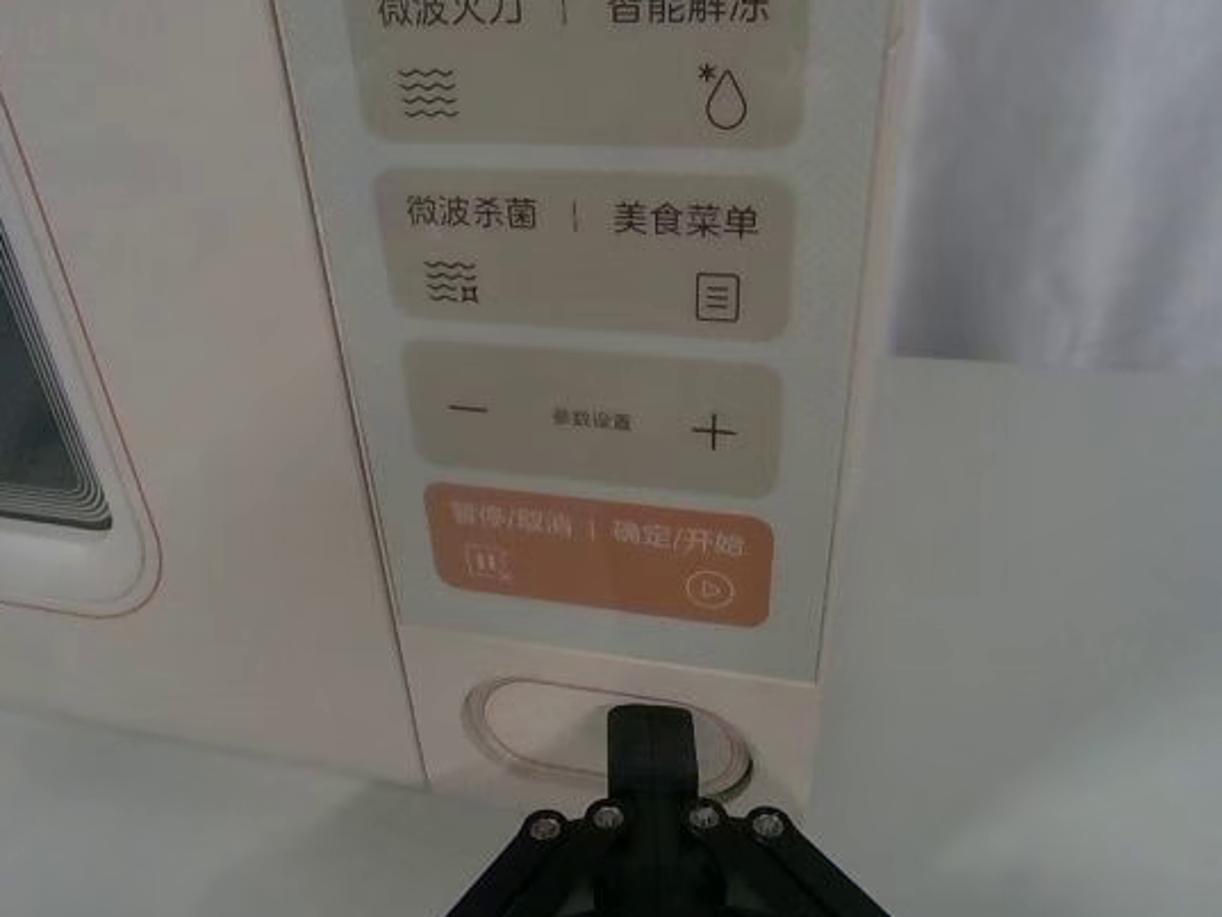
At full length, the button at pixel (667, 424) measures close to 5.7cm.
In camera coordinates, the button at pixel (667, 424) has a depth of 13.4cm.
